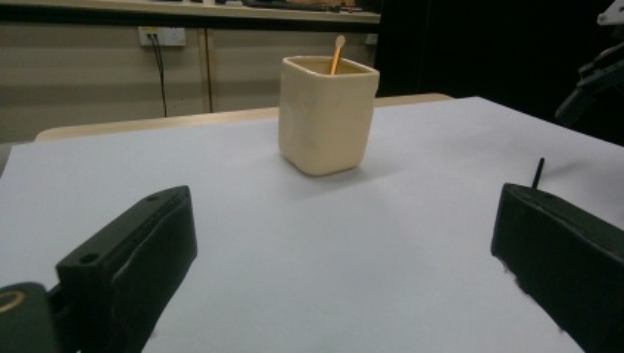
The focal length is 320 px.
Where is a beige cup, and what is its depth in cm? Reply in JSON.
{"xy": [327, 116], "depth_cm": 30.4}
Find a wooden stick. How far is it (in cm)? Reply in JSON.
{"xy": [337, 52], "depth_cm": 36.0}
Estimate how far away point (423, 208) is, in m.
0.314
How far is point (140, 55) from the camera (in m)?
1.251
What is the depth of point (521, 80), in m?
1.065
